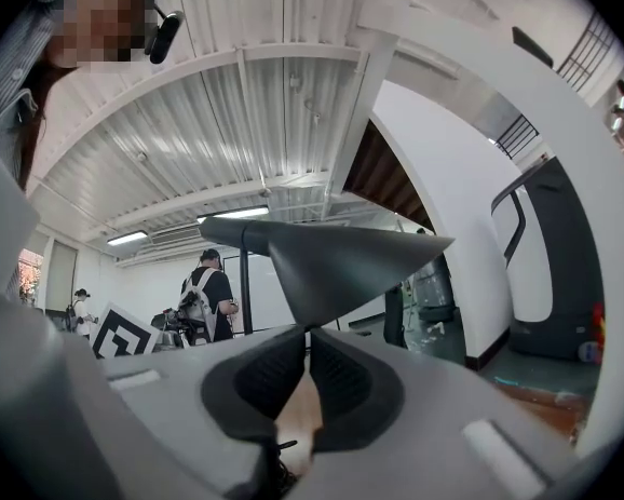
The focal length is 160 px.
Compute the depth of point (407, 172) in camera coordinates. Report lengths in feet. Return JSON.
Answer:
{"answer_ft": 3.7}
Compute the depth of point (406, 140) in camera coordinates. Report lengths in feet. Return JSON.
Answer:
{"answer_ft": 3.6}
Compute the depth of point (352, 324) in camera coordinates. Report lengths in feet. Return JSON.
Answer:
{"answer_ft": 11.5}
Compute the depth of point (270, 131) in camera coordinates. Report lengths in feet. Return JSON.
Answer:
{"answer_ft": 5.4}
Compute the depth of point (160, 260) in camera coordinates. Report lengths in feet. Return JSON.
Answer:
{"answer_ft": 10.9}
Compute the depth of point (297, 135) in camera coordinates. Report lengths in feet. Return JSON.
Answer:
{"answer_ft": 5.8}
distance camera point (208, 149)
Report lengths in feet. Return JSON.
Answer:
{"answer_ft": 5.3}
